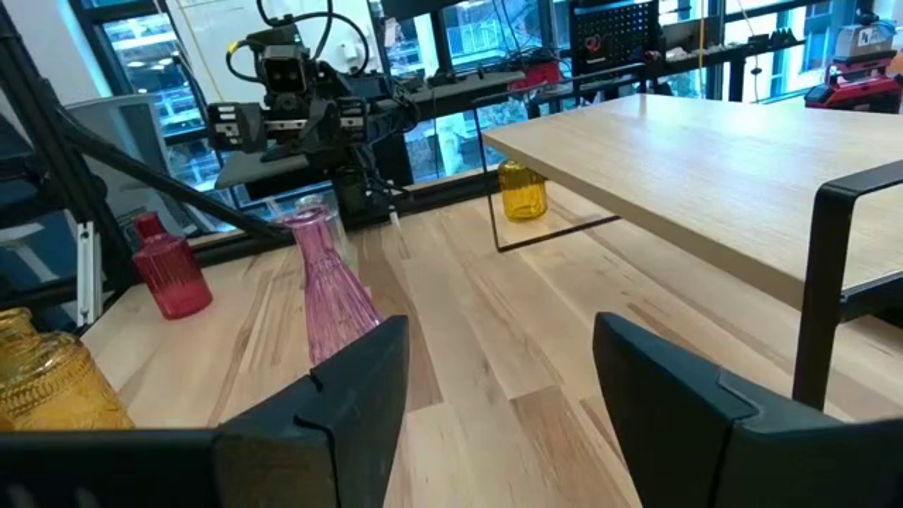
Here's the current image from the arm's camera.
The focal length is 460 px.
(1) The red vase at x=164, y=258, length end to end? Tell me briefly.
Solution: A ruler laid along the red vase at x=164, y=258 would read about 0.127 metres.
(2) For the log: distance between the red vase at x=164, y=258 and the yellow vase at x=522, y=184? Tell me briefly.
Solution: Going straight from the red vase at x=164, y=258 to the yellow vase at x=522, y=184 covers 0.450 metres.
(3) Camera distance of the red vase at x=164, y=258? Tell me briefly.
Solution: The estimated depth of the red vase at x=164, y=258 from the camera is 0.531 metres.
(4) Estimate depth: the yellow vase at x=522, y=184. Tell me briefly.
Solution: The estimated depth of the yellow vase at x=522, y=184 from the camera is 0.614 metres.
